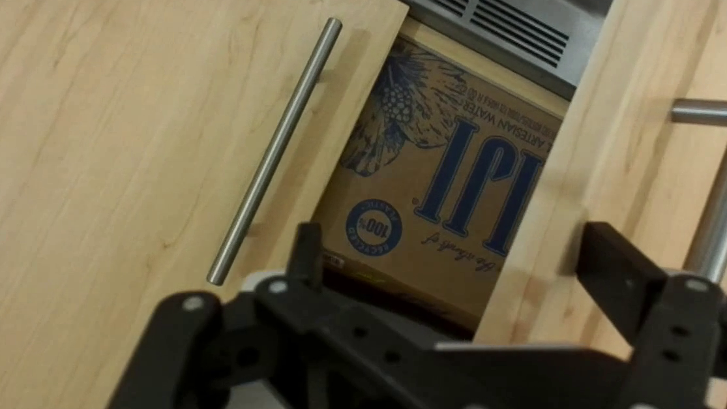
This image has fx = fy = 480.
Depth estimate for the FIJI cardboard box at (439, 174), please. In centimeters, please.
about 39.1 cm
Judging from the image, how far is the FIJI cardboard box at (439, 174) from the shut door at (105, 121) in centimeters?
about 25.0 cm
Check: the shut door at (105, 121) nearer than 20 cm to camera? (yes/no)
no
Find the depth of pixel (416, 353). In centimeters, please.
about 8.7 cm
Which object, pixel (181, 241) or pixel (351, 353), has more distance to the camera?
pixel (181, 241)
